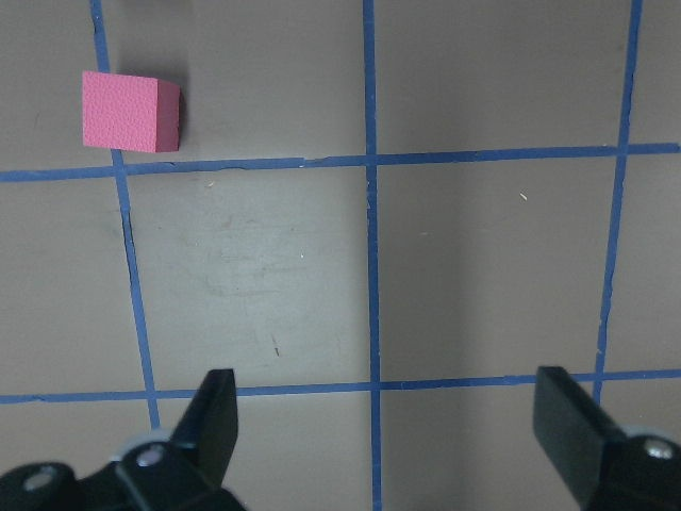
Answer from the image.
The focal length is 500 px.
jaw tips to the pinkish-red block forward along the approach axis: 26.8 cm
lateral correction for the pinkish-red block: Left 19.5 cm
